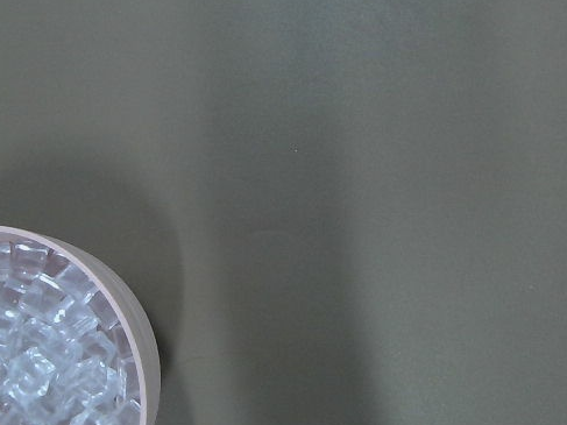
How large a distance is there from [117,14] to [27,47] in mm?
78

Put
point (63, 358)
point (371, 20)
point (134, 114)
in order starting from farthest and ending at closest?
1. point (134, 114)
2. point (371, 20)
3. point (63, 358)

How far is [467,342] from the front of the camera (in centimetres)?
35.5

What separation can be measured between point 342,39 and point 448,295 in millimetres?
184

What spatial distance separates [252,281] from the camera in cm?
37.9

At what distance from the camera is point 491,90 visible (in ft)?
1.15

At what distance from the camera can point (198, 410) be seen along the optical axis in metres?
0.39

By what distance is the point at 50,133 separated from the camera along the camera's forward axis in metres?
0.40

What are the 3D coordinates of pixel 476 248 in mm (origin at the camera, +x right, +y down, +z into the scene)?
(124, 23, 354)

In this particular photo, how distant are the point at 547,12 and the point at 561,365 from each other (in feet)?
0.72

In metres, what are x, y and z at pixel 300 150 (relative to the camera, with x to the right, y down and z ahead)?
(0.012, -0.043, 0.371)

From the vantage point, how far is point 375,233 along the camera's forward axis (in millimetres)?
364

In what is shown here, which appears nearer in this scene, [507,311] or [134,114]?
[507,311]

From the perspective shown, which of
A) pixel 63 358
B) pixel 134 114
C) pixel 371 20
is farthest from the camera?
pixel 134 114

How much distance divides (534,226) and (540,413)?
0.12 metres

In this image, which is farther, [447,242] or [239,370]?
[239,370]

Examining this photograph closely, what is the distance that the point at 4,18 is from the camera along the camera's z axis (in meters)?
0.41

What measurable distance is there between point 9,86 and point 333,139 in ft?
0.84

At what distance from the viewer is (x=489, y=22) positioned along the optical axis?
1.150ft

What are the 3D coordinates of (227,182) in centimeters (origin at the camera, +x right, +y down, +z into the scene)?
(-4.0, -2.2, 38.0)

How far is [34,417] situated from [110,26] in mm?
279

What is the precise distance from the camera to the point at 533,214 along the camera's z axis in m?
0.35
